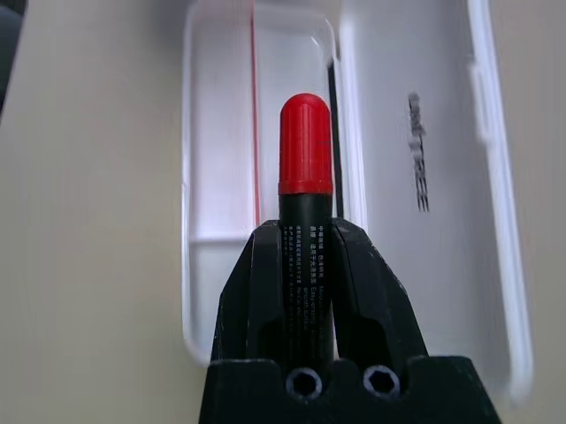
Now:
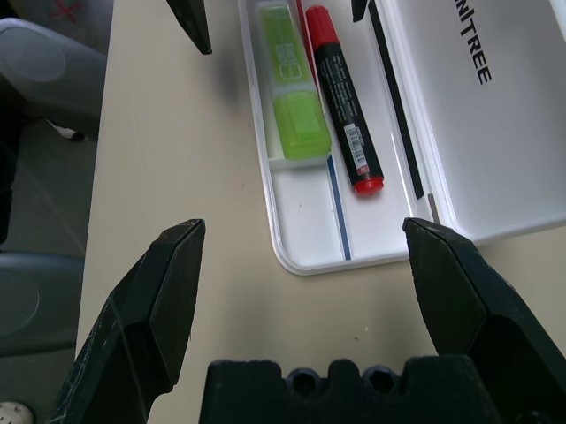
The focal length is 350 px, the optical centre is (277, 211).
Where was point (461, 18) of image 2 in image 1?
[412, 128]
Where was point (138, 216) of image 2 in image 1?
[29, 282]
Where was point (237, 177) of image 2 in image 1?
[154, 246]
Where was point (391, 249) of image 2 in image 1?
hidden
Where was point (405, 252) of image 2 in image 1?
hidden
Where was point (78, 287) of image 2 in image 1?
out of view
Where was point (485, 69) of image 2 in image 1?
[425, 198]
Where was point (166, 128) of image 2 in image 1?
[77, 177]
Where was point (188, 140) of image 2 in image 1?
[102, 196]
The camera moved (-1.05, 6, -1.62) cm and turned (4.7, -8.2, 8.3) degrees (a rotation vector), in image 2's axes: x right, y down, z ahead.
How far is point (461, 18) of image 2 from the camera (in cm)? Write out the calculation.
Match in image 1: (412, 128)
Lens distortion: small
Without the rotation = (412, 128) rotated by (-4.7, 8.2, -8.3) degrees = (458, 130)
Parallax in y = 130 − 18 = 112 px
Pixels from centre = 130 − 211 = -81 px
Depth = (focal length × move down − pixels from centre × move ahead) ÷ parallax = (350 × 6 − (-81) × (-1.62)) ÷ 112 = (2100 − 131.22) ÷ 112 = 1968.78 ÷ 112 = 17.6 cm
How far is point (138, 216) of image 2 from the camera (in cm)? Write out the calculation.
Match in image 1: (29, 282)
Lens distortion: small
Without the rotation = (29, 282) rotated by (-4.7, 8.2, -8.3) degrees = (107, 335)
Parallax in y = 335 − 216 = 119 px
Pixels from centre = 335 − 211 = 124 px
Depth = (focal length × move down − pixels from centre × move ahead) ÷ parallax = (350 × 6 − 124 × (-1.62)) ÷ 119 = (2100 − (-200.88)) ÷ 119 = 2300.88 ÷ 119 = 19.3 cm
